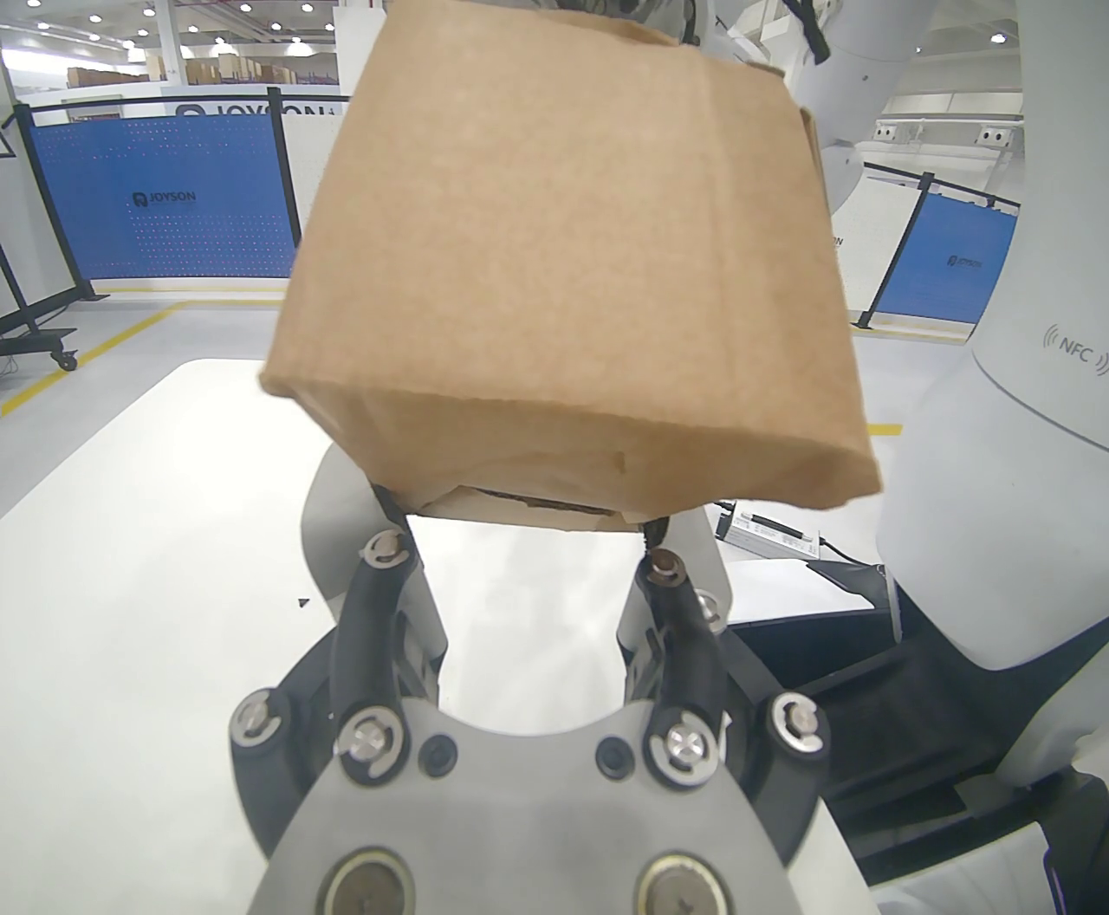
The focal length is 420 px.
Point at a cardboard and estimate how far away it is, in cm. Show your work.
Location: (564, 287)
Opposite edges: (302, 241), (843, 301)
Size in the image = √((843 − 302)² + (301 − 241)²) = 544 px
Actual size ≈ 8.0 cm
Distance from the camera = focal length × actual size / size in the image = 420 × 8.0 / 544 = 6.2 cm
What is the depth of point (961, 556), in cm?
27.2
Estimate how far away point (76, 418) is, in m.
1.489
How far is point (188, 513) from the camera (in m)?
0.348
